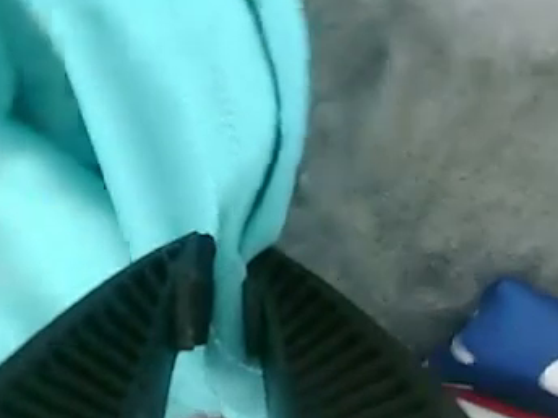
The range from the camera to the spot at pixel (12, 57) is 15 cm.
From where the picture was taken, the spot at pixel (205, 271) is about 13 cm away.
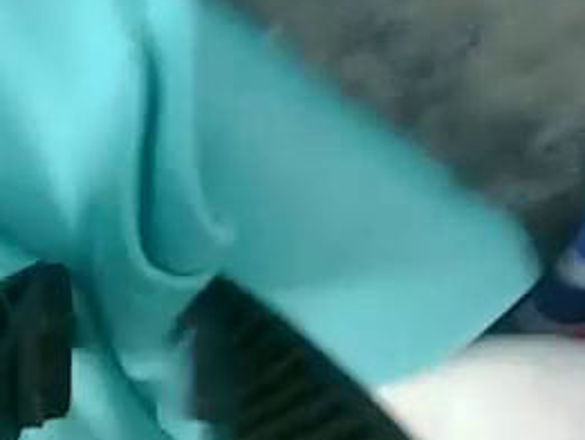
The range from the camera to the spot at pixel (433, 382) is 15 cm.
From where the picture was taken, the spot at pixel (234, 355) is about 11 cm away.
